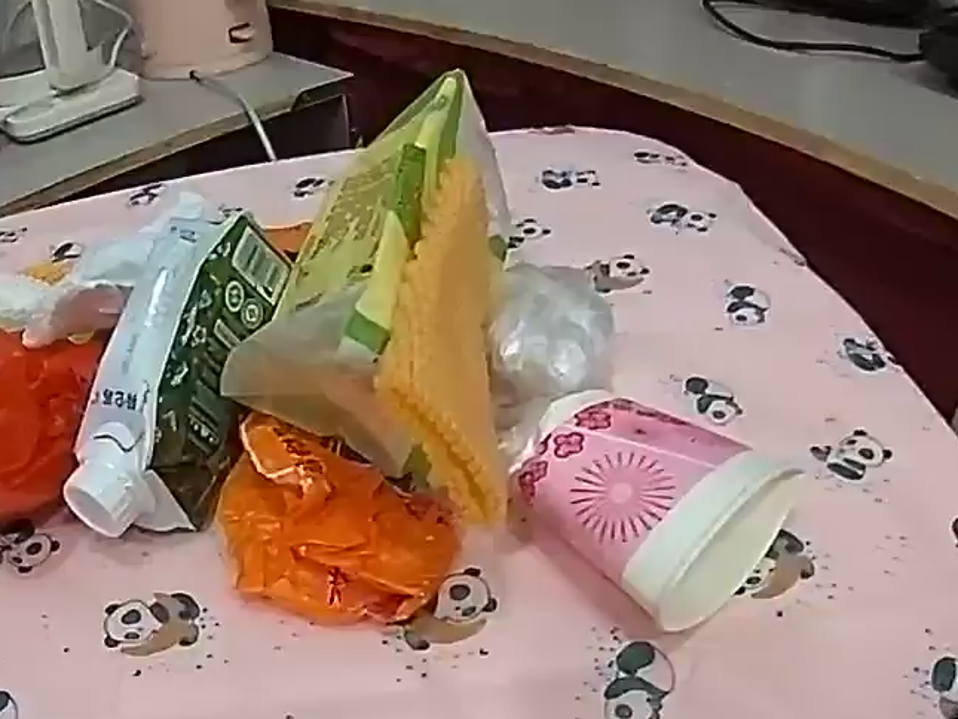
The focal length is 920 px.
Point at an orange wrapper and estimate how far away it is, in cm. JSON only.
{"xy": [334, 535], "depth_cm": 31.2}
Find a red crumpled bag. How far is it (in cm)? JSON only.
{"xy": [0, 430], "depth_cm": 30.5}
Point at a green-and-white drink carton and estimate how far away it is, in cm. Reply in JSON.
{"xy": [181, 354], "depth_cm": 33.5}
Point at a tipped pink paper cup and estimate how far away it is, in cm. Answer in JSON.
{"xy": [657, 502], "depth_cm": 27.7}
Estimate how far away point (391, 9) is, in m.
0.804
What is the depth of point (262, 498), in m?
0.332
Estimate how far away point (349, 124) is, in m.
0.863
